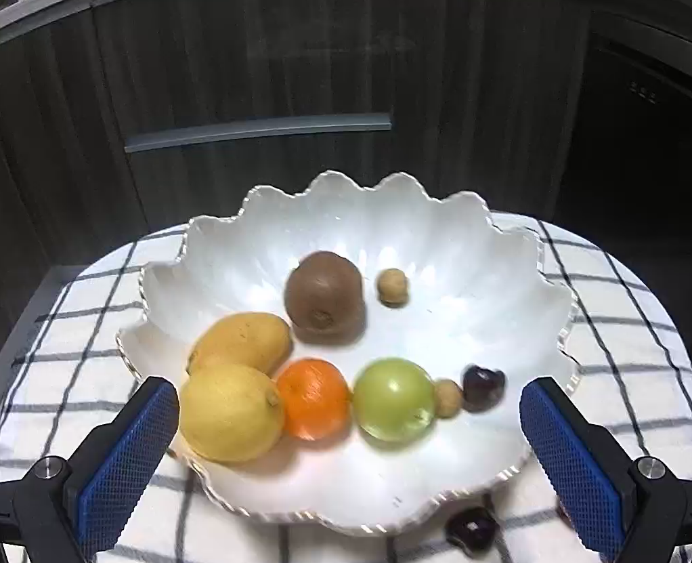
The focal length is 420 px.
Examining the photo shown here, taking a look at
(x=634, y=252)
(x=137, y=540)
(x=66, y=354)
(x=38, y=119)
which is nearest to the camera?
(x=137, y=540)

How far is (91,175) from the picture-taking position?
83.4 cm

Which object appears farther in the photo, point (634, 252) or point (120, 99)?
point (120, 99)

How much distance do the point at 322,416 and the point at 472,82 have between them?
748 mm

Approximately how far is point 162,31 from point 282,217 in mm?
597

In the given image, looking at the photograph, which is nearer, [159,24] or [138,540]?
[138,540]

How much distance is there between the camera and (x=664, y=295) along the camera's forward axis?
53.5 centimetres

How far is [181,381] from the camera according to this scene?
24.7cm

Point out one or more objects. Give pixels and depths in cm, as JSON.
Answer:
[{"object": "white scalloped bowl", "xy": [422, 242], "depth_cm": 34.3}, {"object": "loose cherry", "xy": [470, 528], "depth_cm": 18.3}]

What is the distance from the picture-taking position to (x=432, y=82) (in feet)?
2.431

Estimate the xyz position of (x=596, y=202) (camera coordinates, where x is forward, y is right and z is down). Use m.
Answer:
(0.723, 0.509, -0.156)

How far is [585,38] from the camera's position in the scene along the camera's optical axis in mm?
628

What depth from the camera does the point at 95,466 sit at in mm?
68

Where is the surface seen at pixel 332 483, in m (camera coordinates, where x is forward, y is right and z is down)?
(0.218, -0.008, 0.115)

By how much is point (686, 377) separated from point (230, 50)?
0.841 metres

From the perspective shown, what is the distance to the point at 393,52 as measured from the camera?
2.300ft

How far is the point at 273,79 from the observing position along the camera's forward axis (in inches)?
28.78

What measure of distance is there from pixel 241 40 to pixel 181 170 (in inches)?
12.56
